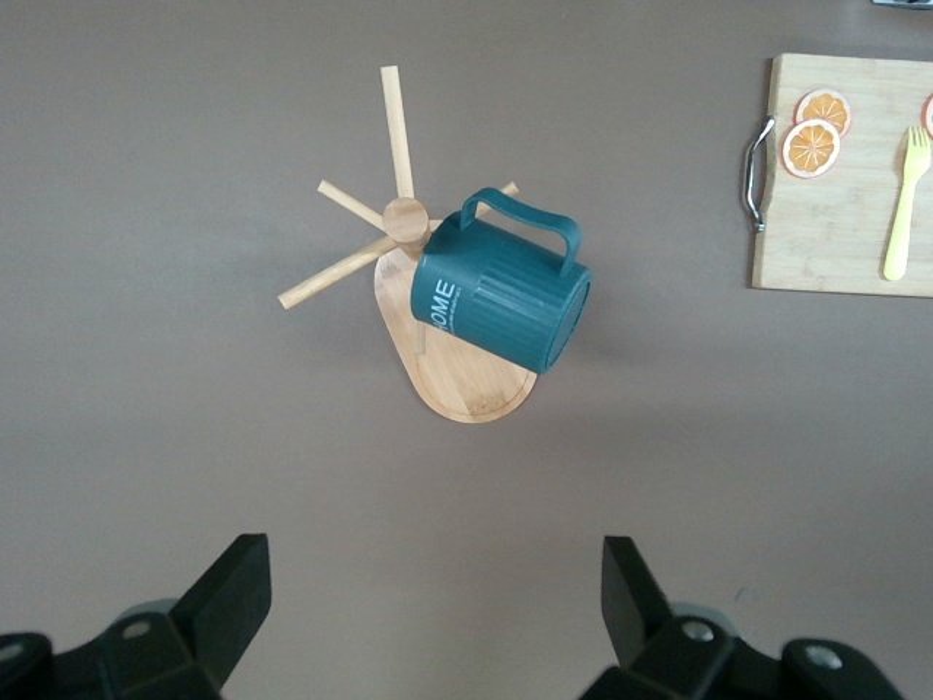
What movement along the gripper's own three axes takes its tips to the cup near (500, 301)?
1.1 inches right, 3.1 inches up and 7.3 inches forward, gripper frame.
